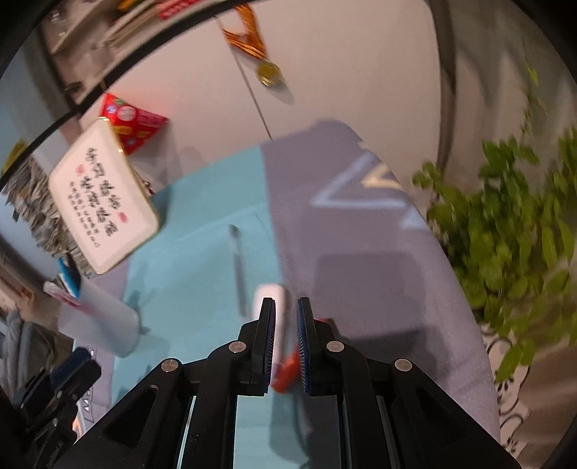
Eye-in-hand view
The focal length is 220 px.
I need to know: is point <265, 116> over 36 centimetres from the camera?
Yes.

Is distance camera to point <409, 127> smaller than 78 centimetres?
Yes.

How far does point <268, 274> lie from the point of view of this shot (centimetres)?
Around 21.6 centimetres.

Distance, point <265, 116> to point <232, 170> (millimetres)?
Just about 256 millimetres.

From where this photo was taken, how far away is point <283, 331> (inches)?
6.8 inches from the camera.

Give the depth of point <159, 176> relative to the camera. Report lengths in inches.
Maybe 23.7 inches.

